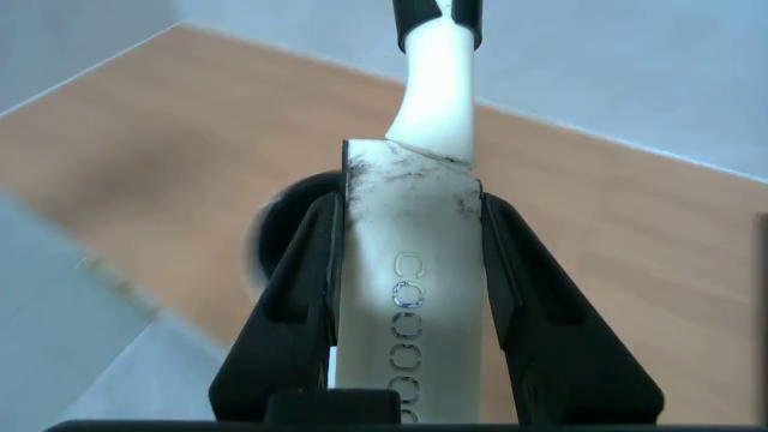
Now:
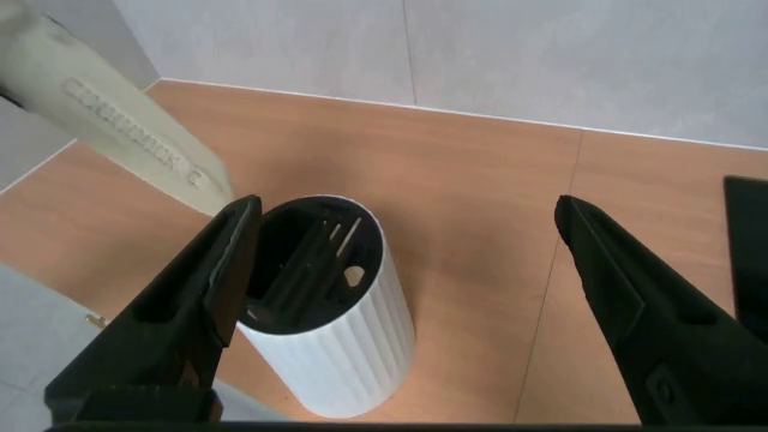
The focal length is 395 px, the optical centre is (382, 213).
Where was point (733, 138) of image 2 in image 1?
out of view
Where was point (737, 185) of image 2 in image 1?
out of view
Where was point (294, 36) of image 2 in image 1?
out of view
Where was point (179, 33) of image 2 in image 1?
out of view
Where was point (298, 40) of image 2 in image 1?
out of view
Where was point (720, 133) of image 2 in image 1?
out of view
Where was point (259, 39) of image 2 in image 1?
out of view
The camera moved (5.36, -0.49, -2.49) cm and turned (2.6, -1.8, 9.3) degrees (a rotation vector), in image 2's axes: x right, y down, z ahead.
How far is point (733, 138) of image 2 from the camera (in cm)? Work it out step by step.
Same point in image 1: out of view, so can't triangulate
Estimated depth ~ 52.0 cm
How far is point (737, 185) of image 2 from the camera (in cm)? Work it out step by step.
Same point in image 1: out of view, so can't triangulate
Estimated depth ~ 49.9 cm
